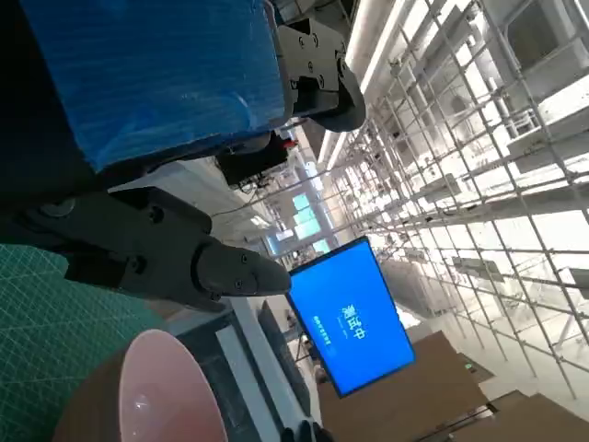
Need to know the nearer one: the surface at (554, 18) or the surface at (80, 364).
The surface at (80, 364).
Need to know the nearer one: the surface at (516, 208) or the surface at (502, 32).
The surface at (502, 32).
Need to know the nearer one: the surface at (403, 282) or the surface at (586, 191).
The surface at (586, 191).
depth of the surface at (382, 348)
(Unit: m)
About 1.24 m.
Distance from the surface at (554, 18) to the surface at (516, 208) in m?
About 1.78 m.
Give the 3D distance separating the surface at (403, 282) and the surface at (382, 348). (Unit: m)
About 5.12 m.
